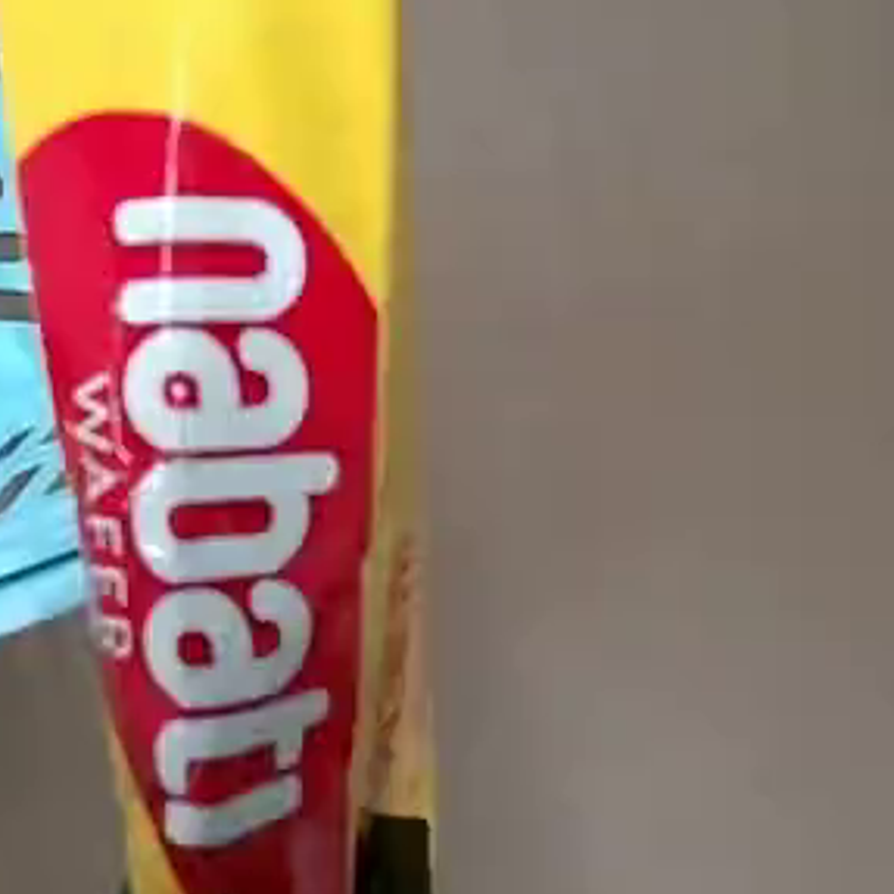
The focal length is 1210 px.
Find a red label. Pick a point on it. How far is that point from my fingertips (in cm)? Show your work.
Where the fingertips would meet: pixel (293, 880), depth ≈ 15.6 cm
Red label: pixel (210, 331), depth ≈ 8.4 cm
Ahead = object depth − fingertip depth = 8.4 − 15.6 = -7.2 cm
Right of the fingertips ≈ -0.2 cm
Down from the fingertips ≈ -6.1 cm
Distance = √(ahead² + right² + down²) = √((-7.2)² + (-0.2)² + (-6.1)²) = 9.4 cm
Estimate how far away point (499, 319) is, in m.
0.422
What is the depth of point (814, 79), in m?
0.406
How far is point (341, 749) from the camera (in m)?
0.102
